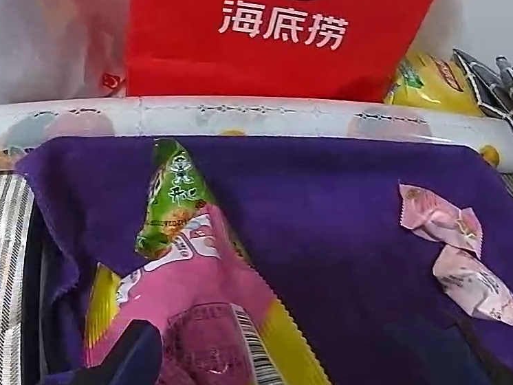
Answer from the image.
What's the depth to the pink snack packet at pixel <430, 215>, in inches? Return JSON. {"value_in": 10.9}
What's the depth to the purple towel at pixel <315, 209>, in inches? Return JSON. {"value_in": 11.1}
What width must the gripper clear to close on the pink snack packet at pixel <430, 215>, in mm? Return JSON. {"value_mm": 29}
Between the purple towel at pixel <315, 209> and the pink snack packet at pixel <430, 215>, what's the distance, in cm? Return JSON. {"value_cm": 7.8}
